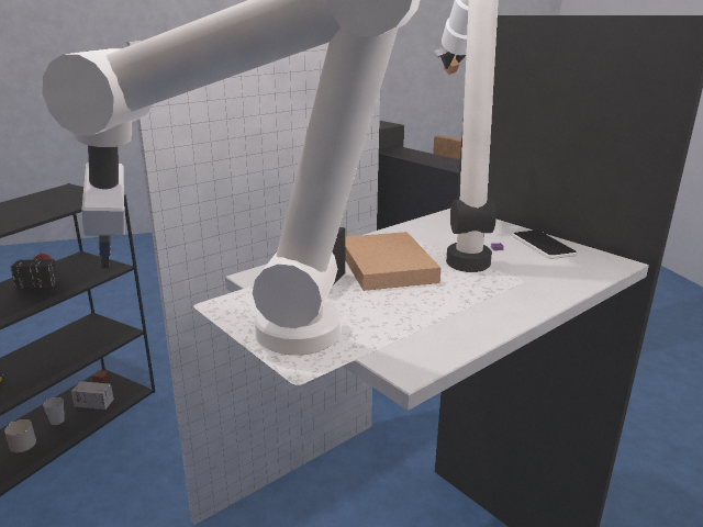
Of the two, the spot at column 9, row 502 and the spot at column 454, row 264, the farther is the spot at column 9, row 502.
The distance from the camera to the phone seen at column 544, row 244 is 4.4 feet.
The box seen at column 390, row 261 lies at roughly 3.8 feet from the camera.
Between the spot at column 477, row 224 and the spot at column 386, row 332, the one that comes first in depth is the spot at column 386, row 332.
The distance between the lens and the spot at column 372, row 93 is 2.6 feet.
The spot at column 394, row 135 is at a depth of 9.3 feet.
